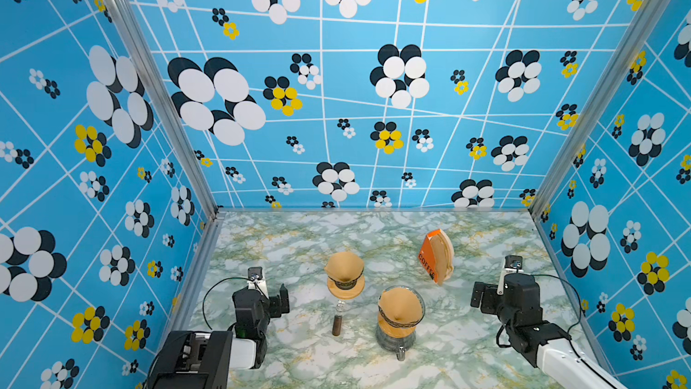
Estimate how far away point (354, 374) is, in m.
0.863
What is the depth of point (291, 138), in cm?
105.5
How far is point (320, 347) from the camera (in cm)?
91.2
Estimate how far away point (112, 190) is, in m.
0.770
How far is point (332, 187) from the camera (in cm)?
120.4
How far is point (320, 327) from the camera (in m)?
0.948
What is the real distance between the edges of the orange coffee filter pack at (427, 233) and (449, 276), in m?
0.146
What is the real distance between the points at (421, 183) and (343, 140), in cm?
32.0
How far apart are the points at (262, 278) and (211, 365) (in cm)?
37.7
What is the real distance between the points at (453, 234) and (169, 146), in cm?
93.6
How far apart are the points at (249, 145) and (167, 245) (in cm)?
39.0
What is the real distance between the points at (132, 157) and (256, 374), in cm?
63.3
